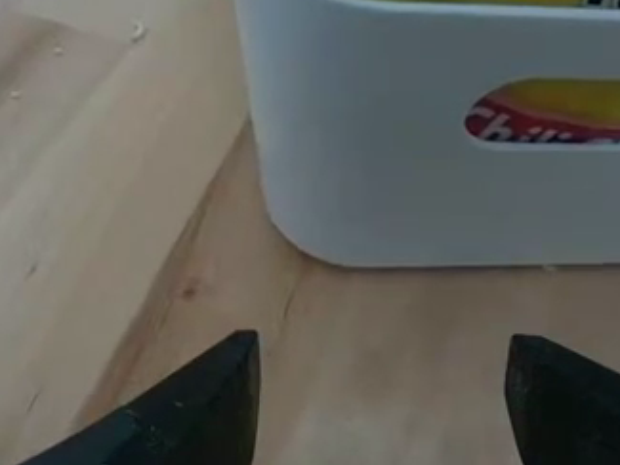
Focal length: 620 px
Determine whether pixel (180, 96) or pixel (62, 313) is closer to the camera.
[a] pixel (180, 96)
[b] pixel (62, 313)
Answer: [b] pixel (62, 313)
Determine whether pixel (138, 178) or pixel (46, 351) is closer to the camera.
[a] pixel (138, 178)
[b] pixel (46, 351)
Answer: [b] pixel (46, 351)
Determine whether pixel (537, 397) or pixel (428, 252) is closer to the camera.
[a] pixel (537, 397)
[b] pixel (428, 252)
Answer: [a] pixel (537, 397)
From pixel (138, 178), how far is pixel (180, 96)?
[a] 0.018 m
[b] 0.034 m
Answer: [b] 0.034 m
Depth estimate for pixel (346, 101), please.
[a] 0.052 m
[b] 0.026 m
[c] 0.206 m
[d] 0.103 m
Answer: [d] 0.103 m
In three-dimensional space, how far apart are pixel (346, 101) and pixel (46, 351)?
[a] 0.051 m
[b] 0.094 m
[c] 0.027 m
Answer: [b] 0.094 m
